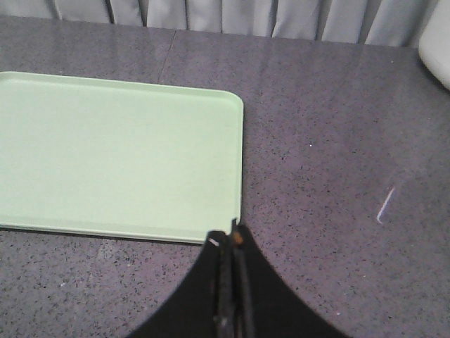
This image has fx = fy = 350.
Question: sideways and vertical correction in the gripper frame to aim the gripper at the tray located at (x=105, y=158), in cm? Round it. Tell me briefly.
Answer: Go 14 cm left and 7 cm down.

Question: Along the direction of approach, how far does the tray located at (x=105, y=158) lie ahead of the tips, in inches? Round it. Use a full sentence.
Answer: The approach depth from the fingertips to the tray located at (x=105, y=158) is about 11 in.

